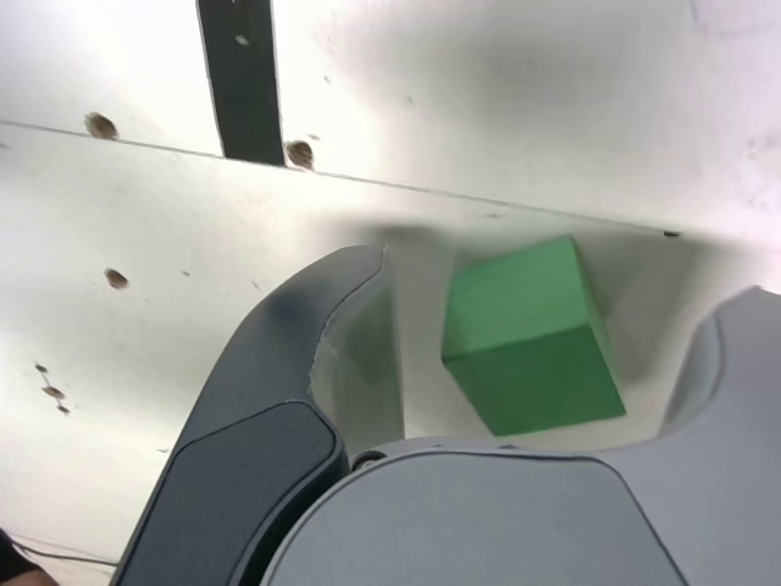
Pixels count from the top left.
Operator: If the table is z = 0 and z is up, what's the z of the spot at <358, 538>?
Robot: ~4.2 inches
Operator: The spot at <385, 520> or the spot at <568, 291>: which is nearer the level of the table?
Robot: the spot at <568, 291>
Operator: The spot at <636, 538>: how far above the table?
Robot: ~4.1 inches
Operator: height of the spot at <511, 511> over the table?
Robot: ~4.0 inches
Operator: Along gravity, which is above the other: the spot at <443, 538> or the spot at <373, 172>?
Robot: the spot at <443, 538>
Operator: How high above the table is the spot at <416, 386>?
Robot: ~0.0 inches
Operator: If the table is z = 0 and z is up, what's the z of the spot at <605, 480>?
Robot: ~3.8 inches
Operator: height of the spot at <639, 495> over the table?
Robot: ~3.9 inches
